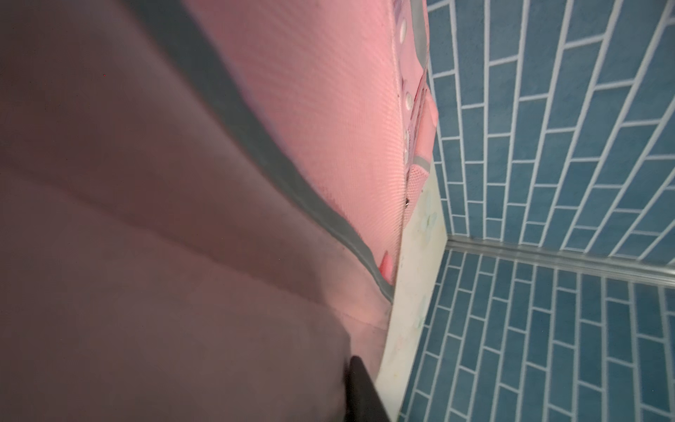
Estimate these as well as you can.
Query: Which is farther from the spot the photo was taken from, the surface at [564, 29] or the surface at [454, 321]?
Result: the surface at [454, 321]
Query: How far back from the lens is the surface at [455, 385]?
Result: about 0.582 m
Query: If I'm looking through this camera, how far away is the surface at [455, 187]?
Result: about 0.592 m
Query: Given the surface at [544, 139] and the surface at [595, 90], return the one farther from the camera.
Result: the surface at [544, 139]
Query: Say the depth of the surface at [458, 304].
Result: about 0.674 m
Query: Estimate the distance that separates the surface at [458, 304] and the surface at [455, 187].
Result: about 0.313 m
